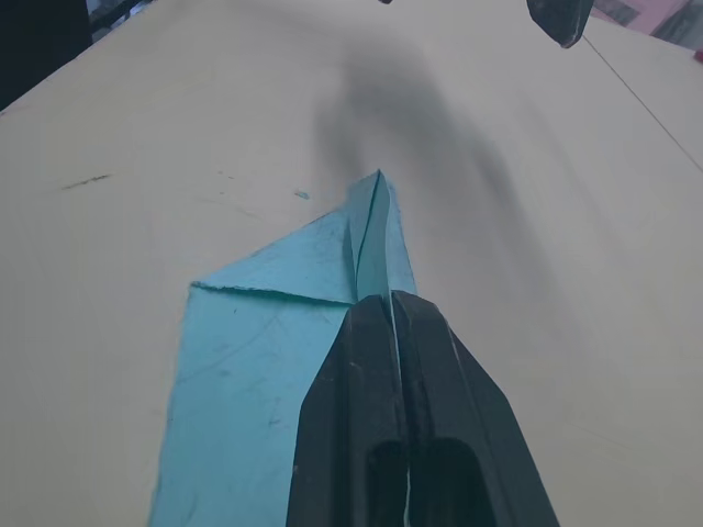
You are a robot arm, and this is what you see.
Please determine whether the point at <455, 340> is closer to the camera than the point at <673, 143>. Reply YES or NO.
YES

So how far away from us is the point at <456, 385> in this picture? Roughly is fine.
7 cm

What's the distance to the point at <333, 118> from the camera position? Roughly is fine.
24 cm

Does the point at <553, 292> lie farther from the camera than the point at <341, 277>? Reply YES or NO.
YES

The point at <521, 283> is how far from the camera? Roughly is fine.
20 cm

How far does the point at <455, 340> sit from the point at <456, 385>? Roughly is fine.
1 cm

